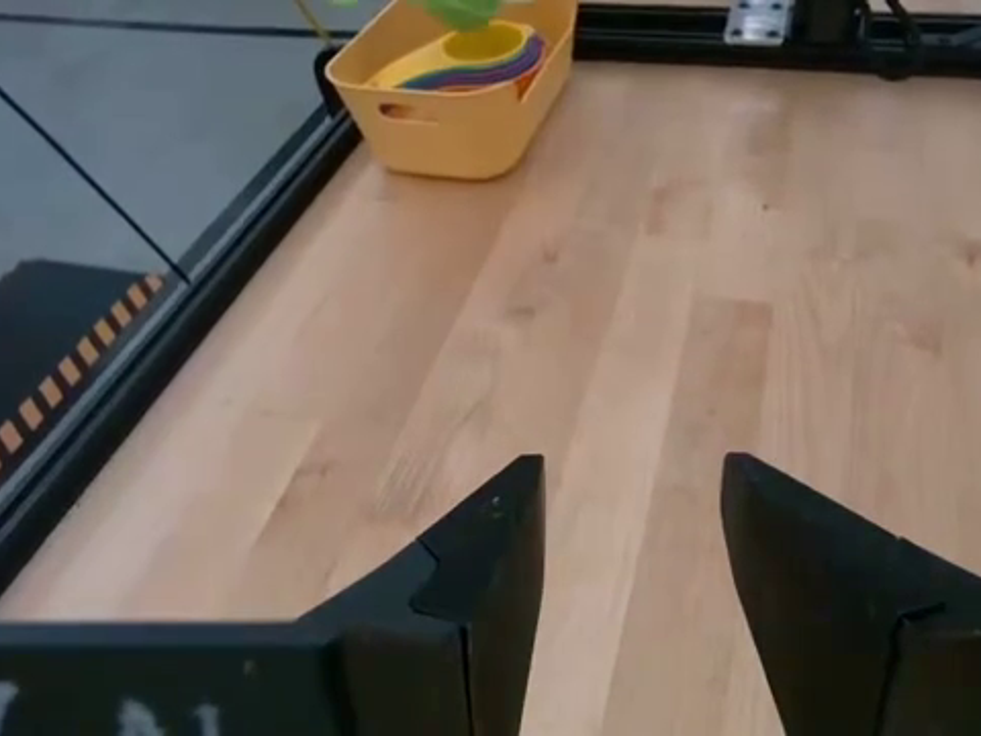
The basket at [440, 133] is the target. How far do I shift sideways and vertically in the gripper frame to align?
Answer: 10.7 centimeters to the left, 5.7 centimeters up
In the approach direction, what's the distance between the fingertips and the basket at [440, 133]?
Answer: 39.8 centimeters
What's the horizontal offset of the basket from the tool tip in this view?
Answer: 10.7 centimeters to the left
